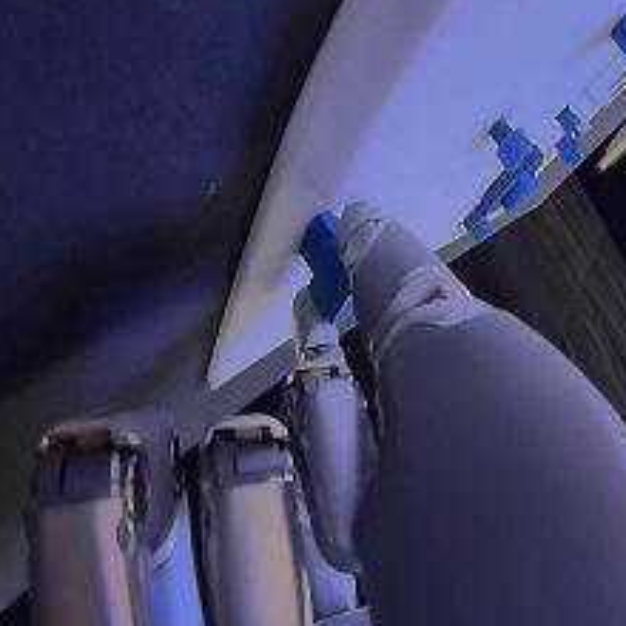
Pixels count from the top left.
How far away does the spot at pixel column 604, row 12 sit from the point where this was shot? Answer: That's 0.100 meters.
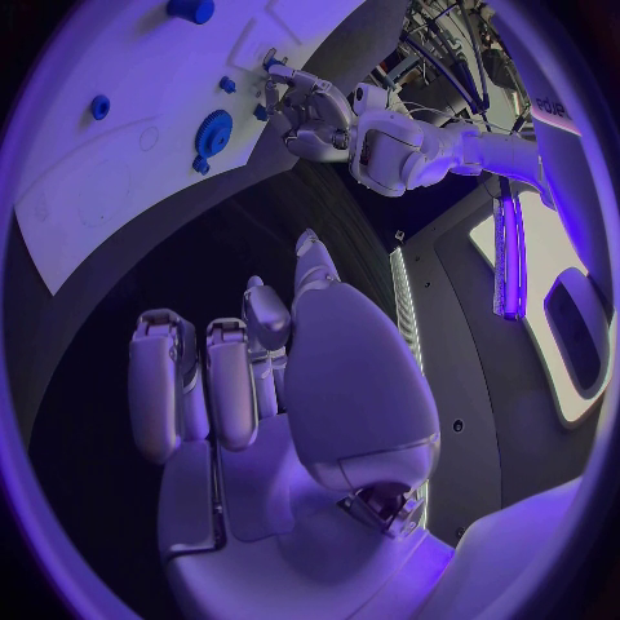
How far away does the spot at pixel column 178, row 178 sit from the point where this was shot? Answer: That's 0.188 meters.
